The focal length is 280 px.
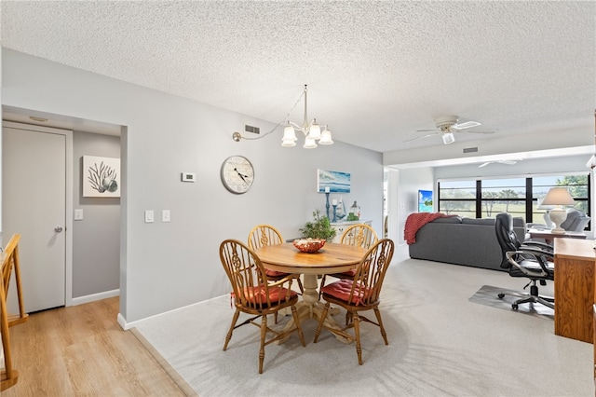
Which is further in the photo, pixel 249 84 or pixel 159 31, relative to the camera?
pixel 249 84

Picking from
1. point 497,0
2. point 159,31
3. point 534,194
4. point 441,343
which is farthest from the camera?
point 534,194

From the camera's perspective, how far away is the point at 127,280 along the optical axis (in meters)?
2.69

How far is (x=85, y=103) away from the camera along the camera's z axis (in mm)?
2465

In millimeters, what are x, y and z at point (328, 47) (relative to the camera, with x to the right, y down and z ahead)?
(229, -1138, 2115)

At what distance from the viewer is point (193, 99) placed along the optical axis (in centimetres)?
317

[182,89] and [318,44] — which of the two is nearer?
[318,44]

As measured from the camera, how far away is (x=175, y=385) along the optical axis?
1856 millimetres

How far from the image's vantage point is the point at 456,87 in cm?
285

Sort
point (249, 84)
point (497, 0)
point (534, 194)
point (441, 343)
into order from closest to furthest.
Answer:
point (497, 0)
point (441, 343)
point (249, 84)
point (534, 194)

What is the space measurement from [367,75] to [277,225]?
7.75 ft

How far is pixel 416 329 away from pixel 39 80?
3862 millimetres

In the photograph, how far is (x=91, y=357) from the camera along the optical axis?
7.11 ft

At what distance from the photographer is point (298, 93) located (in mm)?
3016

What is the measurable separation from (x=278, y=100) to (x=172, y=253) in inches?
80.8

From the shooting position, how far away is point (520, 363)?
2.05m

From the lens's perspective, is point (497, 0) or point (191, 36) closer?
point (497, 0)

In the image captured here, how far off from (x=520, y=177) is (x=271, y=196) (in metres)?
7.43

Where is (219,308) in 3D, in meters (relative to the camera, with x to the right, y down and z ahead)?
(-0.87, 1.22, 3.11)

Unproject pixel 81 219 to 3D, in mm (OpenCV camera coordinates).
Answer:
(-2614, 253, 3375)

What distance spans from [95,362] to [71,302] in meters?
1.60

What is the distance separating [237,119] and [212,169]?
2.46 ft

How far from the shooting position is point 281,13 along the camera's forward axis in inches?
68.2
